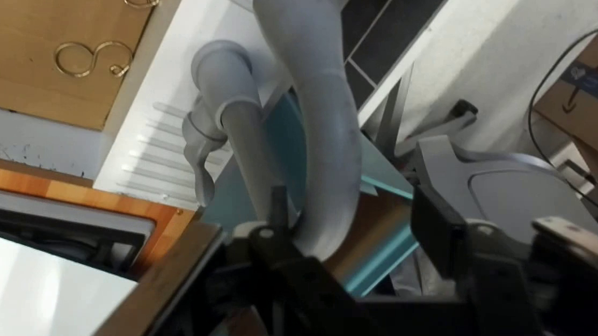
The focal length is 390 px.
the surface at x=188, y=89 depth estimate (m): 0.332
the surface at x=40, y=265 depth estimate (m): 0.352
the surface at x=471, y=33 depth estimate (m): 1.291
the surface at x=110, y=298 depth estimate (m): 0.393
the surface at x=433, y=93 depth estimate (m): 1.415
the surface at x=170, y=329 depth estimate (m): 0.084
